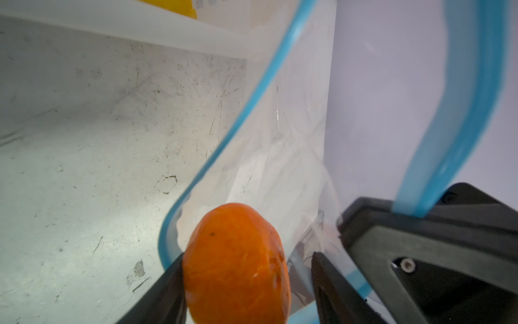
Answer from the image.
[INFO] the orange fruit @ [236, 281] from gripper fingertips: 25 mm.
